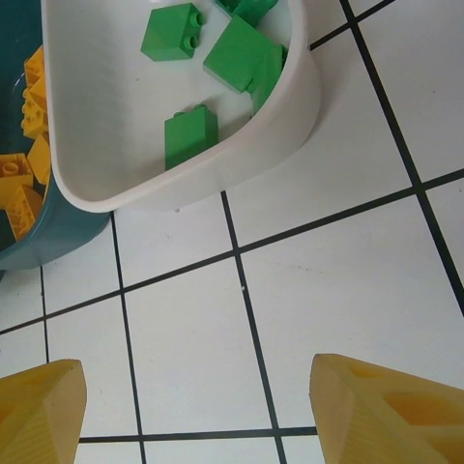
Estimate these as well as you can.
the white tray located at column 300, row 107 axial distance ahead of gripper (cm) ... 11.5
side shift to align with the white tray located at column 300, row 107 (cm; use signs: + is right) ... 4.9
